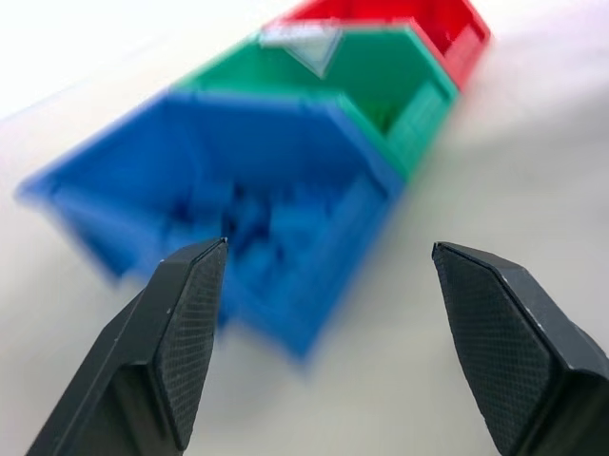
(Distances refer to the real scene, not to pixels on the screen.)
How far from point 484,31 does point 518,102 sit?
0.089 m

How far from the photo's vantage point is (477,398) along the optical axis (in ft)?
0.255

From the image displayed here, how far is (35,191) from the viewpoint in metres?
0.215

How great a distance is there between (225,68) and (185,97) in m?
0.084

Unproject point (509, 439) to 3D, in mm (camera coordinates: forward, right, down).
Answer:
(67, 37, 39)

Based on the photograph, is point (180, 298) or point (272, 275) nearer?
point (180, 298)

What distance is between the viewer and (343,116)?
0.669 feet

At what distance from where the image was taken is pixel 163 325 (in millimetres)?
63

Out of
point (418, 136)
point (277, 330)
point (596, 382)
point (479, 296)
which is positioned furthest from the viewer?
point (418, 136)

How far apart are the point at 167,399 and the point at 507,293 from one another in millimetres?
63

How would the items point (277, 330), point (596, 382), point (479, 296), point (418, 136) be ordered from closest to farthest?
point (596, 382)
point (479, 296)
point (277, 330)
point (418, 136)

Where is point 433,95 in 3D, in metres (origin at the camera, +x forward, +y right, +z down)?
(0.275, 0.095, -0.099)

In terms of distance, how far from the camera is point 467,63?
31.8 centimetres

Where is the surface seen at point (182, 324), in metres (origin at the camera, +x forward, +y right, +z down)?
(0.068, -0.022, 0.017)

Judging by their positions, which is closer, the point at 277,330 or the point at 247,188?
the point at 277,330

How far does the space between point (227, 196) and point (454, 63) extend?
210 millimetres

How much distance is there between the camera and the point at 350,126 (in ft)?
0.675

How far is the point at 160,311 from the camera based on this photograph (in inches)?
2.57

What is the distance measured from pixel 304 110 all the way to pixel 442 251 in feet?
0.443

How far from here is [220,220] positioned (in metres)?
0.250

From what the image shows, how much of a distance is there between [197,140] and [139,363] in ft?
0.759

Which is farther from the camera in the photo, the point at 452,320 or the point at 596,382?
the point at 452,320

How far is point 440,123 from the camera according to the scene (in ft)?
0.880
